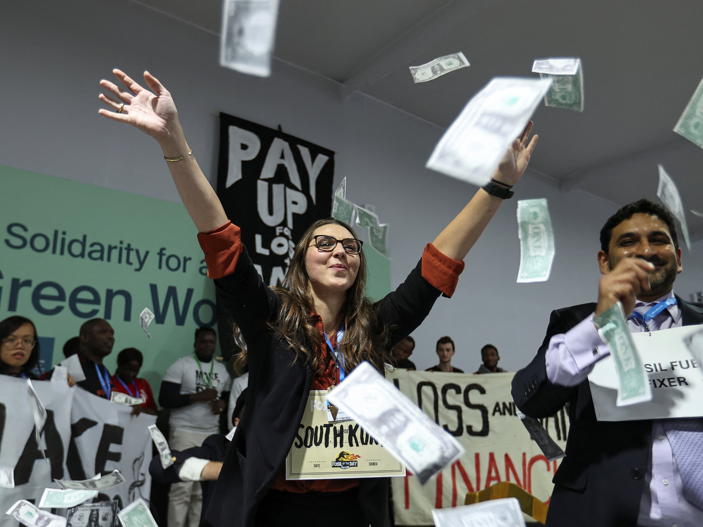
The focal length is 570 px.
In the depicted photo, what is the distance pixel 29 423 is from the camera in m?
2.68

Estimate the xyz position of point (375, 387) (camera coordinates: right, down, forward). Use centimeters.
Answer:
(4, 22, 103)

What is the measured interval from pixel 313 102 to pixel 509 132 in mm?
5489

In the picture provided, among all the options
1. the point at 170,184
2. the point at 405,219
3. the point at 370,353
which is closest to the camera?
the point at 370,353

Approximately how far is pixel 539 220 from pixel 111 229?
3.94 metres

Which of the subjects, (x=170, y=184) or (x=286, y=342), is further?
(x=170, y=184)

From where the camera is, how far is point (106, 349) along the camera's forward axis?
3868 mm

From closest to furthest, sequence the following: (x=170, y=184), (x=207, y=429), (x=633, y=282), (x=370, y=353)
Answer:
(x=633, y=282) → (x=370, y=353) → (x=207, y=429) → (x=170, y=184)

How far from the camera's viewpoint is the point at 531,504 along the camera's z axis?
358cm

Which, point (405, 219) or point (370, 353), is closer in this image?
point (370, 353)

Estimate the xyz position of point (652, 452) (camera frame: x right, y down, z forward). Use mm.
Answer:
(600, 379, 1173)

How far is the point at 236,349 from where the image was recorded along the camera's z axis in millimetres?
4708

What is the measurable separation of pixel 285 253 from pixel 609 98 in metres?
4.35

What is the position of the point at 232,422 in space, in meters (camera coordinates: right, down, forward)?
(-0.69, 0.92, 3.26)

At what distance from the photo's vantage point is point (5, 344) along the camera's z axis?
9.42 ft

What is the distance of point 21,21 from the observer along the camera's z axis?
14.3 feet

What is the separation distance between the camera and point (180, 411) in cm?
426

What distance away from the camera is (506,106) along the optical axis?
1.02 m

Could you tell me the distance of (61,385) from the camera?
9.60 feet

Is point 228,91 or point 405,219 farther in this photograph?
point 405,219

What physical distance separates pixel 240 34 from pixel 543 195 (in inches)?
327

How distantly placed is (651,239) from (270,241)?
14.1 ft

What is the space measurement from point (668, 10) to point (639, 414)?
555 cm
